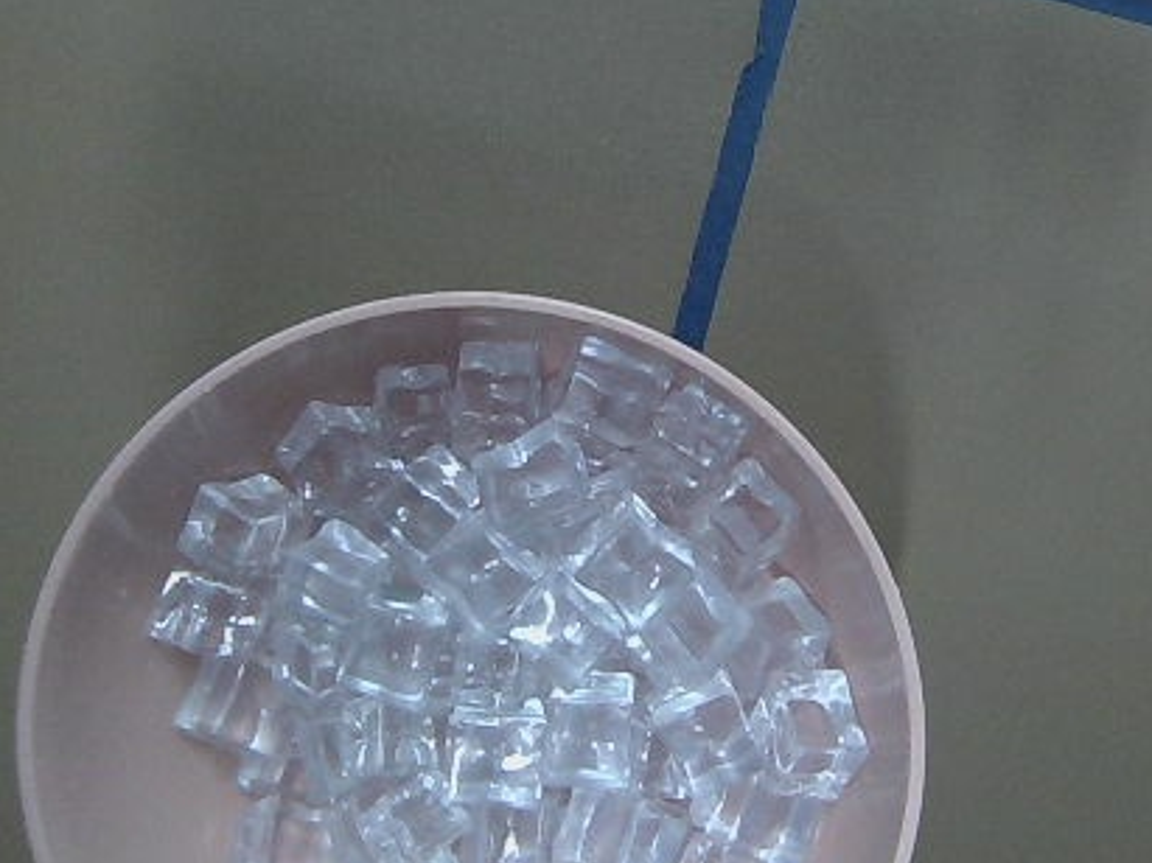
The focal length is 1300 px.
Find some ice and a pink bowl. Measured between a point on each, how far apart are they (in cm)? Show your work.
Ice: pixel (236, 528), depth ≈ 33.3 cm
Pink bowl: pixel (133, 808), depth ≈ 32.1 cm
Difference in the image plane ≈ 7.1 cm
Depth difference = 33.3 - 32.1 = 1.2 cm
Straight-line distance = sqrt(difference in the image plane^2 + depth difference^2) = sqrt(7.1^2 + 1.2^2) = 7.2 cm
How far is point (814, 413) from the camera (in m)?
0.38
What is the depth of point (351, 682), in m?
0.33
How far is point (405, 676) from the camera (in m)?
0.33
